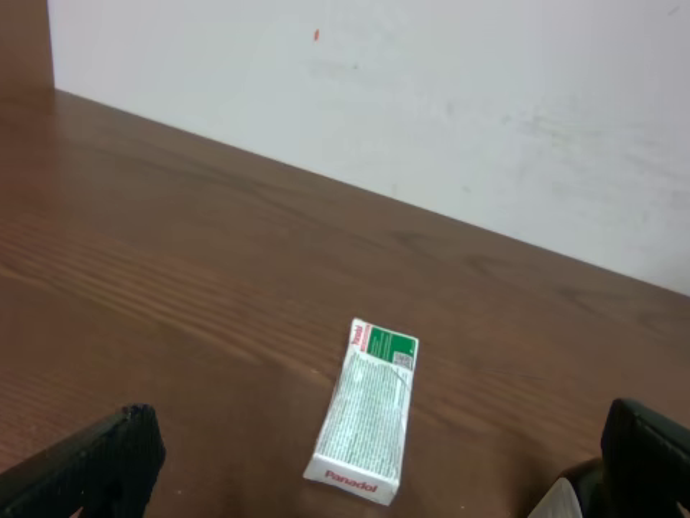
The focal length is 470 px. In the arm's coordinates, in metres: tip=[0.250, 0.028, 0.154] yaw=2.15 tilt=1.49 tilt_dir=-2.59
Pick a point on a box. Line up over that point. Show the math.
Box: at (357, 461)
Where the gripper would land: below the image
Offset right in the image ≈ 0.033 m
Offset up in the image ≈ 0.094 m
Image right, in the arm's axes = (cos(yaw), sin(yaw)) = (cos(2.15), sin(2.15)) = (-0.547, 0.837)
Image up, in the arm's axes = (-sin(yaw), cos(yaw)) = (-0.837, -0.547)
Move = offset right × image right + offset up × image up = 0.033 × (-0.547, 0.837) + 0.094 × (-0.837, -0.547) = (-0.097, -0.024) m
Goal = tip + move = (0.250, 0.028) + (-0.097, -0.024) = (0.153, 0.004) m
Length of the move = √((-0.097)² + (-0.024)²) = 0.100 m
Lined up to begin with (within 0.02 m)? 0.100 ≥ 0.02, so no
